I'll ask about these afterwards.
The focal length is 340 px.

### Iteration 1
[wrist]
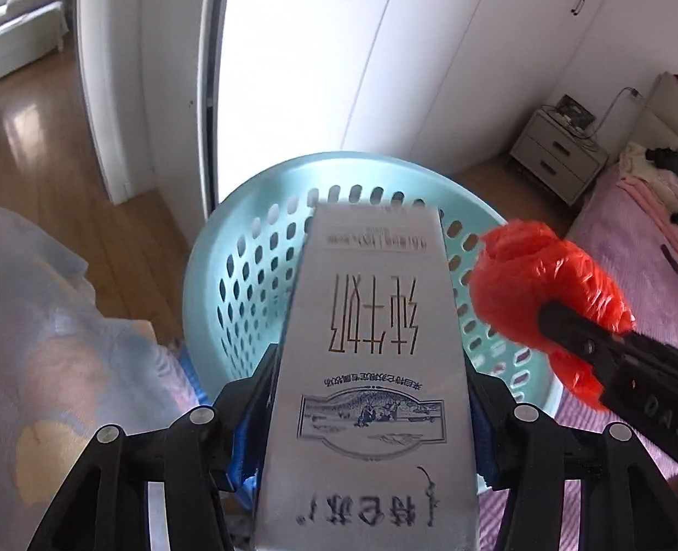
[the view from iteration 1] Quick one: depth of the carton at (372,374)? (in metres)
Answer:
roughly 0.093 meters
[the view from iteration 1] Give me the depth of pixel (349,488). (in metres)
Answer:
roughly 0.070 meters

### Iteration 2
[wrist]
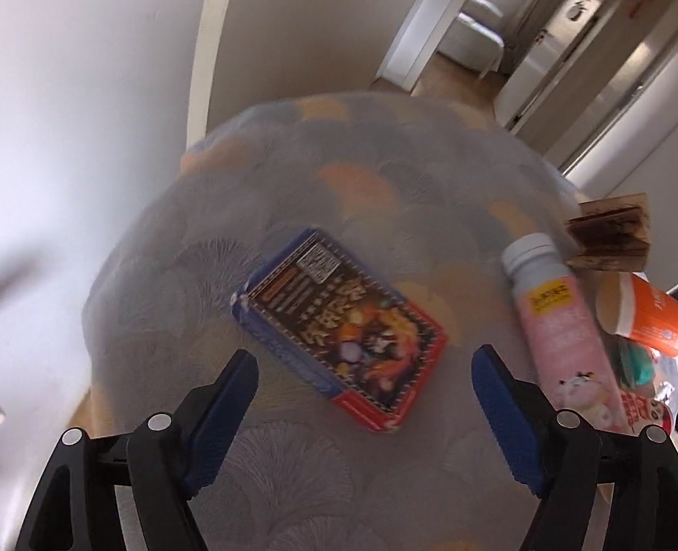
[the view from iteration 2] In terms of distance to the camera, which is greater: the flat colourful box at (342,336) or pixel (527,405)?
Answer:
the flat colourful box at (342,336)
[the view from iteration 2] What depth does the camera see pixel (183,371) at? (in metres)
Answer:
roughly 0.139 meters

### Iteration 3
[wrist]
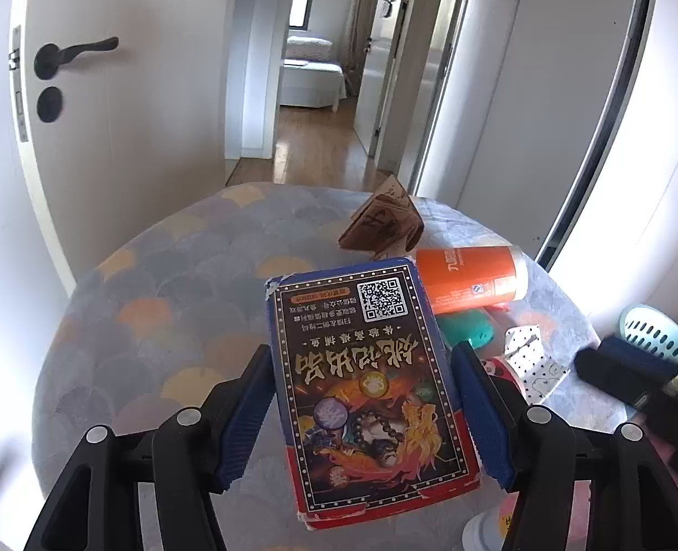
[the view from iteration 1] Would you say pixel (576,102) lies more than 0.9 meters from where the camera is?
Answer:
yes
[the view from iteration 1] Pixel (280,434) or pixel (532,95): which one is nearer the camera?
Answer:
pixel (280,434)
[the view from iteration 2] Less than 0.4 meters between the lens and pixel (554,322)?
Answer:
yes
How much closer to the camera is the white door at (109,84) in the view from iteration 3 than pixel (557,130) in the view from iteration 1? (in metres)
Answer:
0.982 meters
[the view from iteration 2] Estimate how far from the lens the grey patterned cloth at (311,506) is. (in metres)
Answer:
roughly 0.125 meters
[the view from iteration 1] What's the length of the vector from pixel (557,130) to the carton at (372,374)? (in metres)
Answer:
roughly 1.911 meters
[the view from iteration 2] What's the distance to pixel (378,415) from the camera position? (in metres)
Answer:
roughly 0.140 meters
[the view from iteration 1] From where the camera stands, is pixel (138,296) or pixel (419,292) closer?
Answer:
pixel (419,292)
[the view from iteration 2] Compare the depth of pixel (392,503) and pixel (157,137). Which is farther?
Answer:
pixel (157,137)
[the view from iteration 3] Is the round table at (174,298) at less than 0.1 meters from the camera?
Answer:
no
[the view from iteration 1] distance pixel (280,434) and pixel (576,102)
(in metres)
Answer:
roughly 2.251 meters
